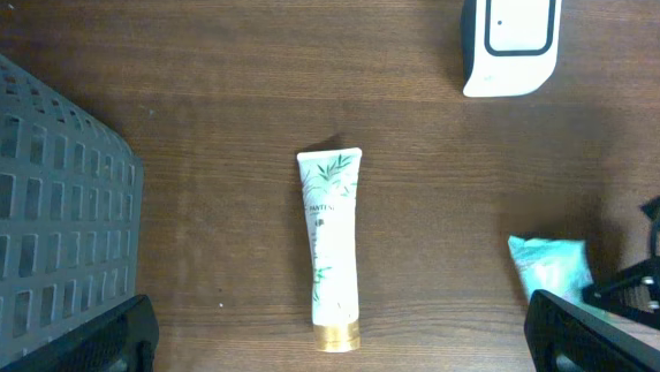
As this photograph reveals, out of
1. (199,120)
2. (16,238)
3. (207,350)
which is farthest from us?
(199,120)

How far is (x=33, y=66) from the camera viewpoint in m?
0.462

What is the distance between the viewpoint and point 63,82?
1.508ft

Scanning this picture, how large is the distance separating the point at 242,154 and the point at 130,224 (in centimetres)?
14.1

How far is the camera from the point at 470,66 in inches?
16.14

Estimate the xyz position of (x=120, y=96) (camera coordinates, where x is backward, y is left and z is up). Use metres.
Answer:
(-0.456, 0.252, 0.108)

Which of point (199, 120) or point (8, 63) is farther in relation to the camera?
point (199, 120)

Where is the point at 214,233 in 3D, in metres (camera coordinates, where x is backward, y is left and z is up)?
(-0.436, 0.132, -0.054)

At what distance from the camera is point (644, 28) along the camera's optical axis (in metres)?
0.452

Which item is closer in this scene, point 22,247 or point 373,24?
point 22,247

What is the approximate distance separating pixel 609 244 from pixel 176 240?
50.6 centimetres

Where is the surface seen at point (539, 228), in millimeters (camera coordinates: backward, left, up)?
(-429, -247, -50)

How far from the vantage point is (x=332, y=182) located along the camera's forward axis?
403 mm

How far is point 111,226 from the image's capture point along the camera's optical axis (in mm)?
369

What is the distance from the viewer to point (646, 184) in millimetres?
431

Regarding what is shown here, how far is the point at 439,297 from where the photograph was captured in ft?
1.387

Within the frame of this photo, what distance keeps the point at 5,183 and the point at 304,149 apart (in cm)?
27.4

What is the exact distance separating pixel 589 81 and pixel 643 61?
7.6cm

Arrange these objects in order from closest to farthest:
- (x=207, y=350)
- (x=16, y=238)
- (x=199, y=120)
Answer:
1. (x=16, y=238)
2. (x=207, y=350)
3. (x=199, y=120)

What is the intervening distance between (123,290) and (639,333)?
57.6cm

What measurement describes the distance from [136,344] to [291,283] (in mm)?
347

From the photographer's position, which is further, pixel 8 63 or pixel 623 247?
pixel 623 247

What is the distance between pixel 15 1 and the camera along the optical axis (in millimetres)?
472
